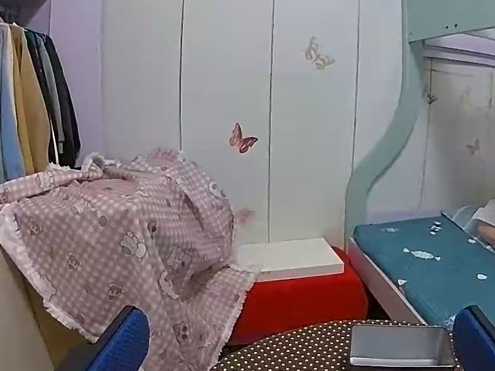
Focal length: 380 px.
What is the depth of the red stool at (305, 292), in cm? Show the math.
Physical size ≈ 49.9 cm
Edges: (243, 306), (360, 280)
Size in pixels = √((360 − 243)² + (306 − 280)²) = 120 px
Depth = focal length × physical size / size in pixels = 380 × 49.9 / 120 = 158.0 cm
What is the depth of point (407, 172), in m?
1.85
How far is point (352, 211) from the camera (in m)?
1.83
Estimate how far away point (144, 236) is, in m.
0.90
